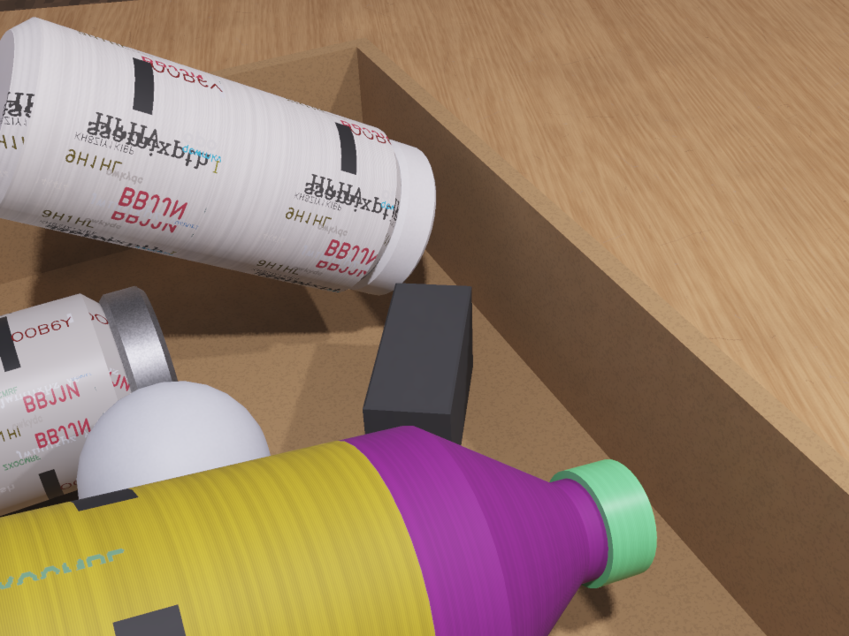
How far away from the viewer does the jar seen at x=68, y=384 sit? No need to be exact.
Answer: About 0.34 meters from the camera.
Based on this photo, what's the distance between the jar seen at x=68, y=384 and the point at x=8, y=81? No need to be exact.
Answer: My estimate is 0.09 meters.
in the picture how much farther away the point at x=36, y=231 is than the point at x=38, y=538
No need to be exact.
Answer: Estimated 0.27 meters.
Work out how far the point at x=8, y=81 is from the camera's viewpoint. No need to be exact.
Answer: It's 0.32 meters away.
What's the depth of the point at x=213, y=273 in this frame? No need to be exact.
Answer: Somewhere near 0.48 meters.
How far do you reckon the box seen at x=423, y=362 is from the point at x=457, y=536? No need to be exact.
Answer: About 0.14 meters, straight-line.
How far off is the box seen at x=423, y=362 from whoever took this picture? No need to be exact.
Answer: The depth is 0.36 meters.
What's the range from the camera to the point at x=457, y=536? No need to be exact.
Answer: Estimated at 0.22 meters.
